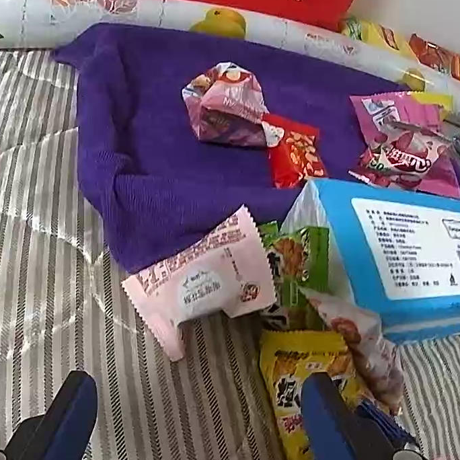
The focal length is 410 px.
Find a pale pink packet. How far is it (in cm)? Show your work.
Pixel: (222, 272)
Edges: (146, 324), (265, 250)
Size in pixels = √((265 − 146)² + (324 − 250)²) = 140 px
Actual size ≈ 7.2 cm
Distance = focal length × actual size / size in pixels = 410 × 7.2 / 140 = 21.1 cm
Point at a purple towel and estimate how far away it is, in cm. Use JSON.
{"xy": [159, 187], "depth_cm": 21.7}
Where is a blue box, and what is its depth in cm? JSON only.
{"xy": [413, 257], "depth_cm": 21.0}
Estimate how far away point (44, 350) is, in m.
0.194
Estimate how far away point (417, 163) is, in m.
0.296
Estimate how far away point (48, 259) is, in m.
0.221
